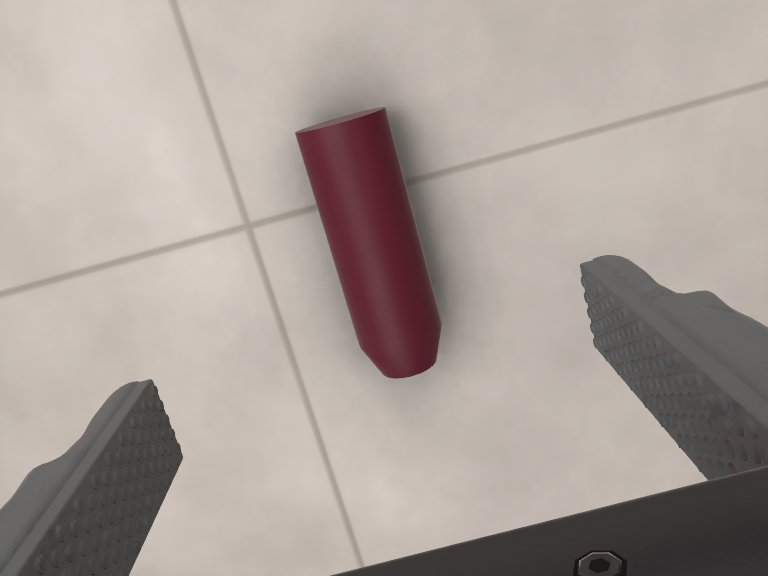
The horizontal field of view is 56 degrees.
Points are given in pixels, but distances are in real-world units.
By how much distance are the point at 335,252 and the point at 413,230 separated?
0.032 metres

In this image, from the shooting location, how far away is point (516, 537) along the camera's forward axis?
0.071 metres

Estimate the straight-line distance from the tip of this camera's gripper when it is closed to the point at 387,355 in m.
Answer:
0.102

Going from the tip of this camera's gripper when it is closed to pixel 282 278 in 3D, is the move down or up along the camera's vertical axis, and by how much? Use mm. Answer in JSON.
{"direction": "up", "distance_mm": 23}

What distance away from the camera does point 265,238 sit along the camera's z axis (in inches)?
12.04

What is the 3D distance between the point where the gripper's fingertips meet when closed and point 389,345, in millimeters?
99

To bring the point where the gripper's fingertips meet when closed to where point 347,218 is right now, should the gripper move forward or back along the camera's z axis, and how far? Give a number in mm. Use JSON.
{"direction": "forward", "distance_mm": 84}

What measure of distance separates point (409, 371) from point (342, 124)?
0.102 m

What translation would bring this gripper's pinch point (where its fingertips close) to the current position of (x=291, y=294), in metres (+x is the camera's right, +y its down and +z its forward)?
(-0.038, -0.016, 0.129)

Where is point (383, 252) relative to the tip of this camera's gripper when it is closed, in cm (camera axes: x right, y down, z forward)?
(0.2, -3.3, 8.8)

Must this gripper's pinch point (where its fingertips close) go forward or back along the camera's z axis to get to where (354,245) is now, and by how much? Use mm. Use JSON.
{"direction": "forward", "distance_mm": 88}

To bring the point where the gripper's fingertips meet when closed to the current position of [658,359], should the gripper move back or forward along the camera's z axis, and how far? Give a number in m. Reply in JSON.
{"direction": "back", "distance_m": 0.052}

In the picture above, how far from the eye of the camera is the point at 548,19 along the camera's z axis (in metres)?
0.283

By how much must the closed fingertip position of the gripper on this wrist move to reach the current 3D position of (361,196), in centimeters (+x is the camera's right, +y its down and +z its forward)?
(-0.6, -5.3, 8.1)

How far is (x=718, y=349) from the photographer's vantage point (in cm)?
11.7

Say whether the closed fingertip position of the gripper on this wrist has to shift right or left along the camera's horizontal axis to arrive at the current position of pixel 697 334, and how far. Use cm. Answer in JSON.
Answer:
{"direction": "right", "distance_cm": 5.6}

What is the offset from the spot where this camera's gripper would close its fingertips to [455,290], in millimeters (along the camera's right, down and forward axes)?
(34, -18, 130)

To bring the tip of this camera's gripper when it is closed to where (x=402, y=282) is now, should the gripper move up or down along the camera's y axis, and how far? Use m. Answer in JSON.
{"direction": "up", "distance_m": 0.021}

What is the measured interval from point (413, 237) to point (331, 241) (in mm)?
32

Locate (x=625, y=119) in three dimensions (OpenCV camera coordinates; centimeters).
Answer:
(9.9, -6.9, 29.6)
